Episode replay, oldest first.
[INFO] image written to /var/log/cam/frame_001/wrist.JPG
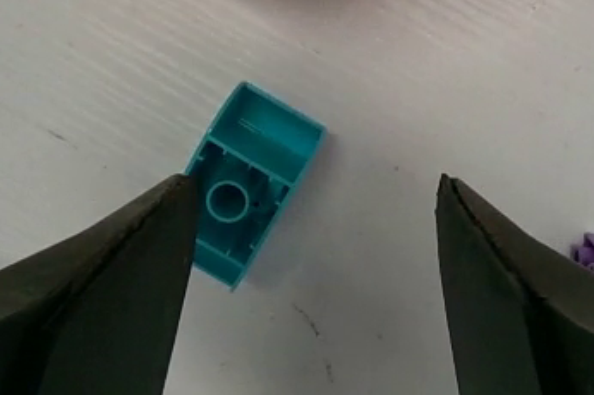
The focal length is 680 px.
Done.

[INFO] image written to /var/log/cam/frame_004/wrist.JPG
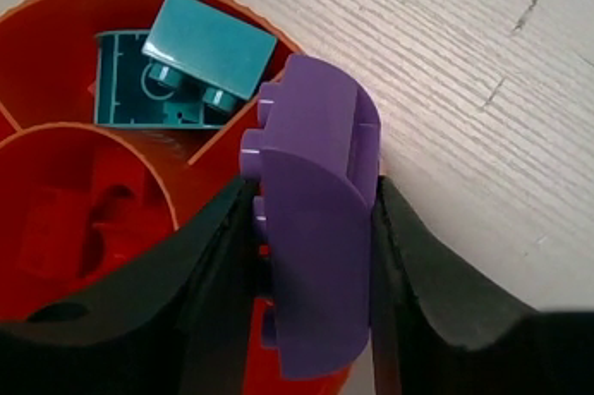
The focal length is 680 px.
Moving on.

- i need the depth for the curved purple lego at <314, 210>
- The curved purple lego at <314, 210> has a depth from the camera of 125 millimeters.
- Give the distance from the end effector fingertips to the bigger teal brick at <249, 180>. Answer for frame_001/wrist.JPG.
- The bigger teal brick at <249, 180> sits 60 millimeters from the gripper's fingertips.
